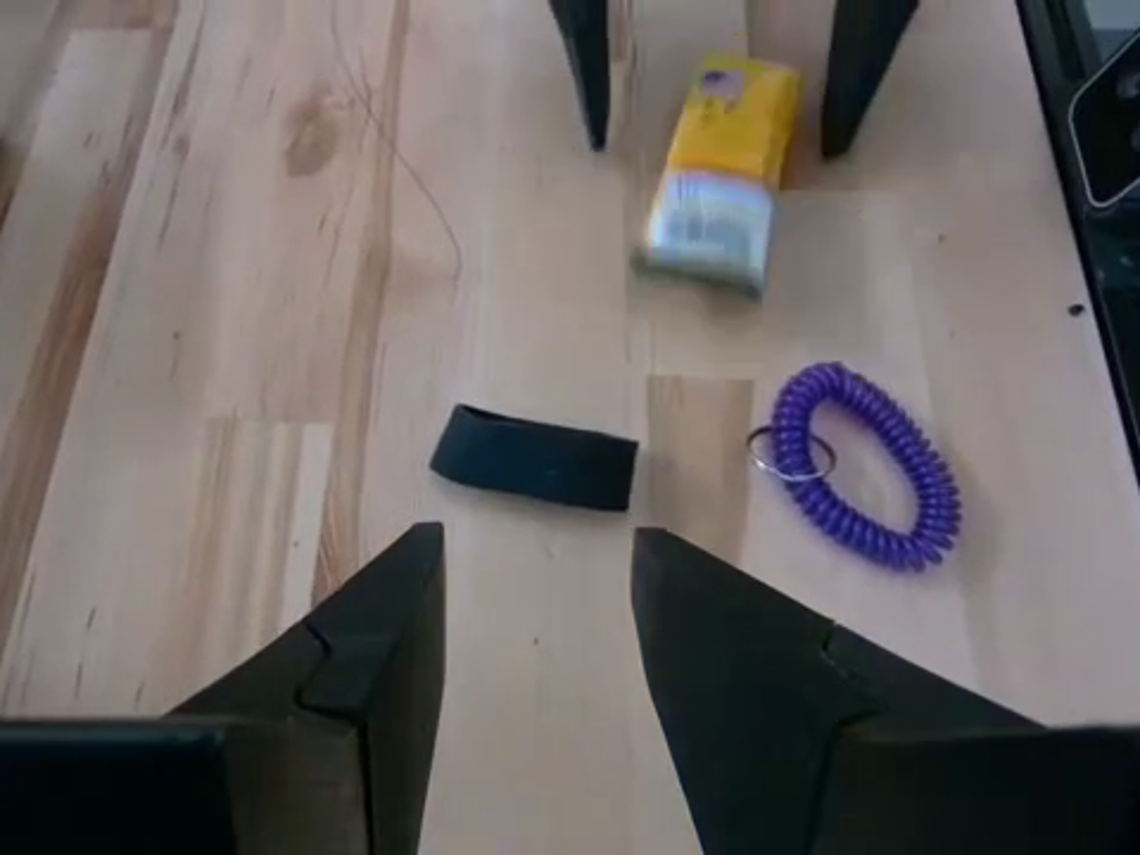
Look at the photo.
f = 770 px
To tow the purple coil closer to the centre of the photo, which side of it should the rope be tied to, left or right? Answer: left
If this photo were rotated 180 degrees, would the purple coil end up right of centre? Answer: no
